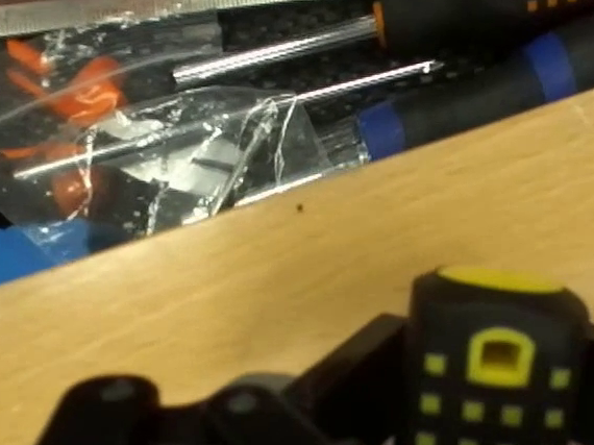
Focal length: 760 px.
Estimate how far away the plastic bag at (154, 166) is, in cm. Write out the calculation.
Actual size ≈ 12.2 cm
Opposite edges: (2, 213), (308, 119)
Apparent size = sqrt((308 - 2)^2 + (213 - 119)^2) = 320 px
Distance from the camera = focal length * actual size / apparent size = 760 * 12.2 / 320 = 29.0 cm
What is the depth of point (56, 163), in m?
0.29
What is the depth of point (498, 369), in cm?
13.1
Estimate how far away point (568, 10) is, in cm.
28.0
